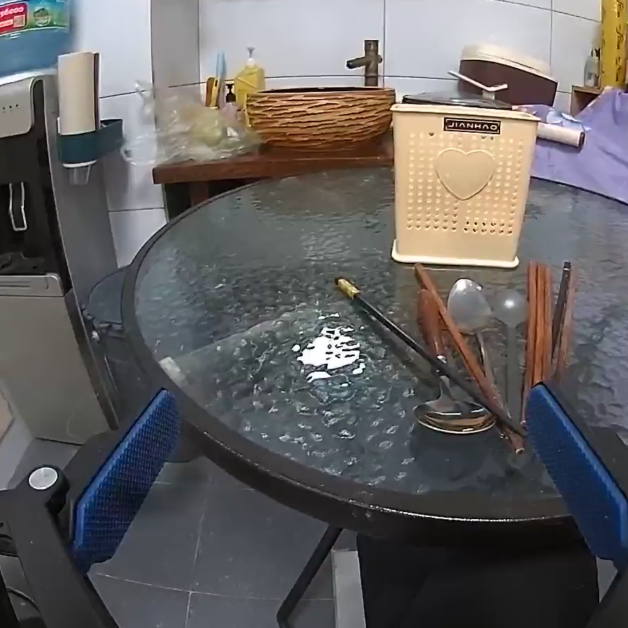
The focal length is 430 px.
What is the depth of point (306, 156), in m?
0.952
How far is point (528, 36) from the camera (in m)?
1.253
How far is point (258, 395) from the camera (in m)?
0.265
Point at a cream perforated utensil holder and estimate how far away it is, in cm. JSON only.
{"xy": [462, 190], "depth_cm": 40.3}
